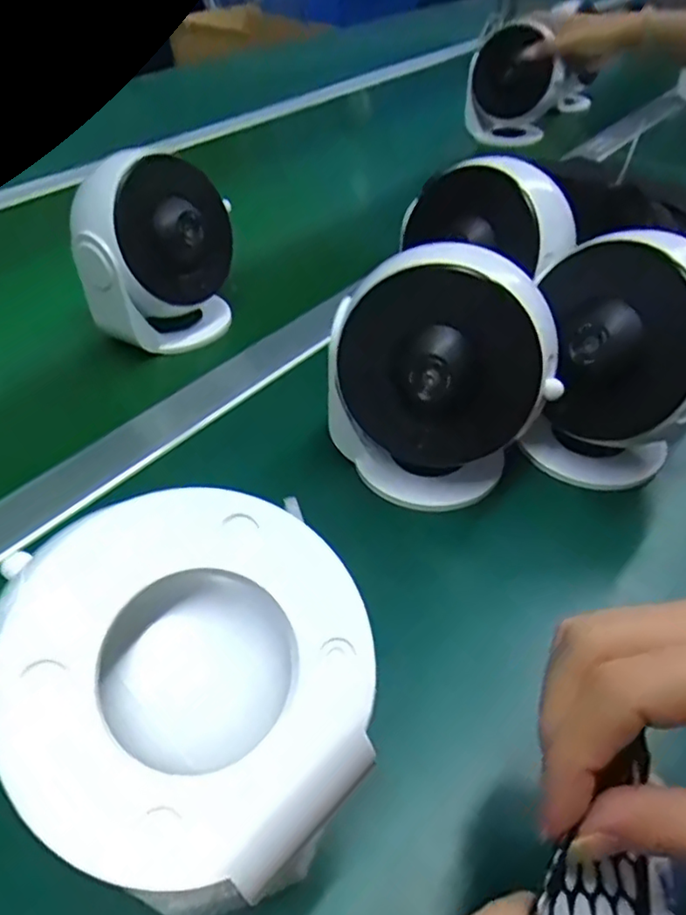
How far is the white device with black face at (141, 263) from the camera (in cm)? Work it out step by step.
Opposite edges: (147, 150), (148, 353)
Real size ~ 14.0 cm
Size in pixels = sqrt((148 - 147)**2 + (353 - 150)**2) = 203 px
Focal length ~ 620 px
Depth = focal length * real size / size in pixels = 620 * 14.0 / 203 = 42.8 cm
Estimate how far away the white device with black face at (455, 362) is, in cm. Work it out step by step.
Opposite edges: (442, 243), (442, 512)
Real size ~ 13.7 cm
Size in pixels = 512 - 243 = 269 px
Depth = focal length * real size / size in pixels = 620 * 13.7 / 269 = 31.6 cm
